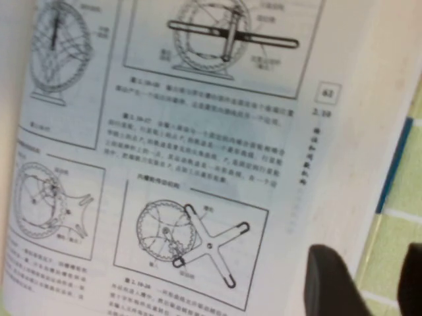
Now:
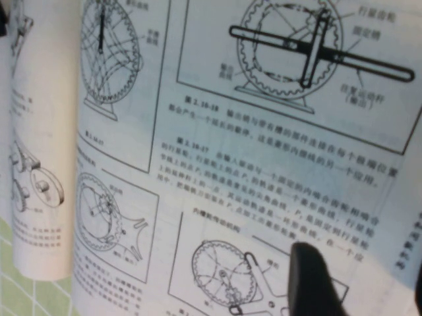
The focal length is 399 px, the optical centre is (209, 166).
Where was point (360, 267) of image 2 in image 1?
[275, 192]
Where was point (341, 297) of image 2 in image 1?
[264, 222]
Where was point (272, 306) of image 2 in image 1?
[210, 247]
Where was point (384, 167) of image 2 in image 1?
[284, 110]
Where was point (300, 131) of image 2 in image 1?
[223, 94]
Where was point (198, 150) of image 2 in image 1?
[141, 122]
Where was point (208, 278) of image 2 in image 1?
[152, 239]
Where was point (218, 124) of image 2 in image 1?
[159, 97]
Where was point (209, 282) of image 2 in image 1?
[153, 242]
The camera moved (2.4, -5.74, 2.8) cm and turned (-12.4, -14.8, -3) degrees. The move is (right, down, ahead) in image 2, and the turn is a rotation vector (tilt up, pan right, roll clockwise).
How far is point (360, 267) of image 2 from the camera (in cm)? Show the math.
Same point in image 1: (275, 192)
Lens distortion: small
Without the rotation = (275, 192) rotated by (12.4, 14.8, 3) degrees = (390, 110)
Shift in y = 110 - 267 = -157 px
Pixels from centre = 110 - 166 = -56 px
Depth = (focal length × move down - pixels from centre × move ahead) / shift = (399 × (-5.74) - (-56) × 2.8) / (-157) = (-2290.26 - (-156.8)) / (-157) = -2133.46 / (-157) = 13.6 cm
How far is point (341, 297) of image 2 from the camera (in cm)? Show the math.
Same point in image 1: (264, 222)
Lens distortion: small
Without the rotation = (264, 222) rotated by (12.4, 14.8, 3) degrees = (374, 141)
Shift in y = 141 - 297 = -156 px
Pixels from centre = 141 - 166 = -25 px
Depth = (focal length × move down - pixels from centre × move ahead) / shift = (399 × (-5.74) - (-25) × 2.8) / (-156) = (-2290.26 - (-70)) / (-156) = -2220.26 / (-156) = 14.2 cm
